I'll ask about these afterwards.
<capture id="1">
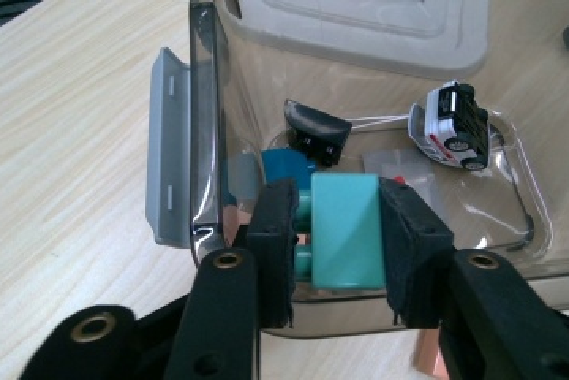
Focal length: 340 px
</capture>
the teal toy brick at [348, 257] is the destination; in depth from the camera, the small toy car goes closer
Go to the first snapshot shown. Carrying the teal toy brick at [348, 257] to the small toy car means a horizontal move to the right in the frame.
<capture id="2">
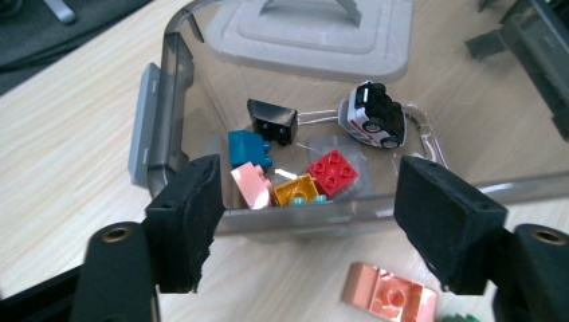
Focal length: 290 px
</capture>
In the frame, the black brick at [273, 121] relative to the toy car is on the left.
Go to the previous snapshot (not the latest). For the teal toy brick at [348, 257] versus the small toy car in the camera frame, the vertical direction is down.
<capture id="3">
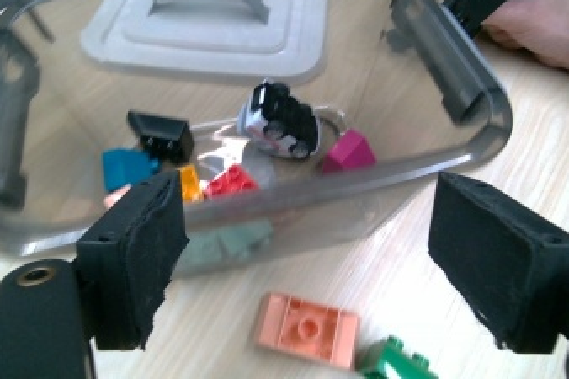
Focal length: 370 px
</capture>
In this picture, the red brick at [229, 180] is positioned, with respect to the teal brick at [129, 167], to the right.
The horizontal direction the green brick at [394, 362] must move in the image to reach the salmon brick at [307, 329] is left.
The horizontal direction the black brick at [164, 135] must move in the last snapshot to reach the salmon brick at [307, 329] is right.
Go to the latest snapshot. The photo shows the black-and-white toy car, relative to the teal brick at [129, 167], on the right.
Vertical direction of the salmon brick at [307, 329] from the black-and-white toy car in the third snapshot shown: down
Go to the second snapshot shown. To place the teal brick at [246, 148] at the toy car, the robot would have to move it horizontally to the right in the image.
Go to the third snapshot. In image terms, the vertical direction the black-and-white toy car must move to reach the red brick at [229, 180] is down.
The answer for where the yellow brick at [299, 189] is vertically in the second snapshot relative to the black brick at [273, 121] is down.
